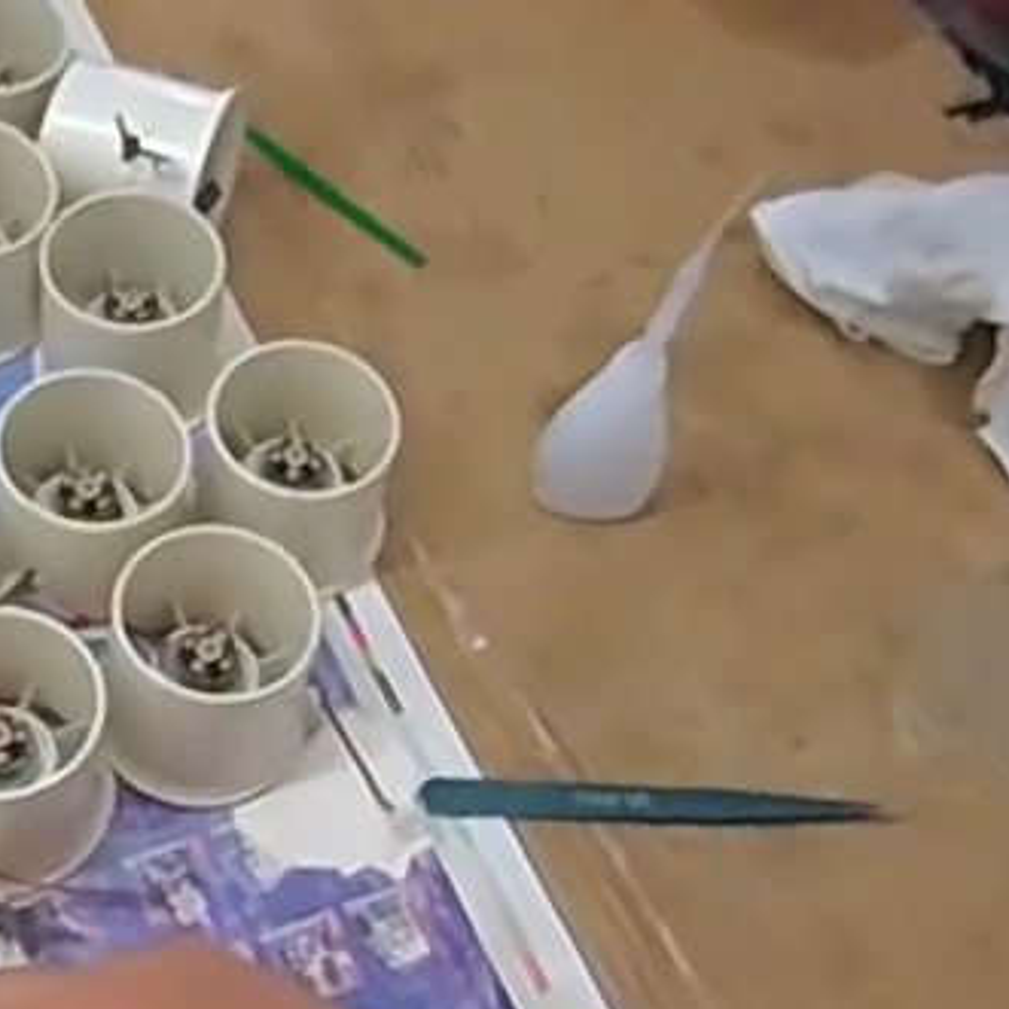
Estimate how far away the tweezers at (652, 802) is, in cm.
45.6
